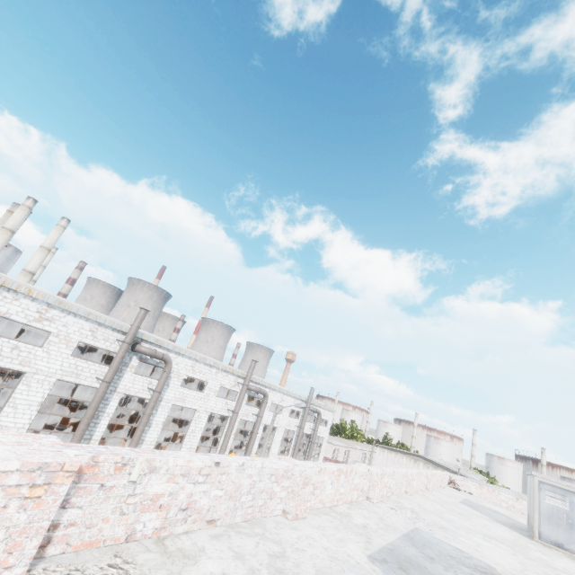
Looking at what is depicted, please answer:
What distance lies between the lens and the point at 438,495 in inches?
559

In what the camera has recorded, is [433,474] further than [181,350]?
No

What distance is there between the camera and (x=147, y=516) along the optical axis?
10.4 feet

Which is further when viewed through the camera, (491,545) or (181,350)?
(181,350)

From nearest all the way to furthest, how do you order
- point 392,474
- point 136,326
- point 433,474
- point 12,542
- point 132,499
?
point 12,542
point 132,499
point 392,474
point 433,474
point 136,326

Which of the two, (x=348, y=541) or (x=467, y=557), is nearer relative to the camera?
(x=348, y=541)

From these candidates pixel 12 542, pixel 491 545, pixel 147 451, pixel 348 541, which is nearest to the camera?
pixel 12 542

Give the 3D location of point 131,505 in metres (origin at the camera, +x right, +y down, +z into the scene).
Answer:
(-1.64, 2.29, 3.02)

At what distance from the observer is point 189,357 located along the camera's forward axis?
25.8 meters

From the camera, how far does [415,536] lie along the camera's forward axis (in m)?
6.46

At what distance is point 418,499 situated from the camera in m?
11.3

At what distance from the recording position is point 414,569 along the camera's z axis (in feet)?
15.6

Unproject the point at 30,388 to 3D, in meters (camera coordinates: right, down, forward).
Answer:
(-15.42, 6.08, 17.28)

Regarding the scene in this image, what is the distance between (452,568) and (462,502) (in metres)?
12.2

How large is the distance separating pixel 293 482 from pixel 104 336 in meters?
20.0

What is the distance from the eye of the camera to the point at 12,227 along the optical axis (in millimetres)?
61000

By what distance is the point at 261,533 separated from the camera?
420 centimetres

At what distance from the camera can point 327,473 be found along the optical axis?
6383 mm

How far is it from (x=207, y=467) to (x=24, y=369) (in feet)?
65.0

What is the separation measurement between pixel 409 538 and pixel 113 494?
641 centimetres

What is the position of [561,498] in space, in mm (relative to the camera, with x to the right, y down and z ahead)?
(10330, 7929, 10820)

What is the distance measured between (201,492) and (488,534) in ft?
35.4

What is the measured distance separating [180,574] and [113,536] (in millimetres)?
763
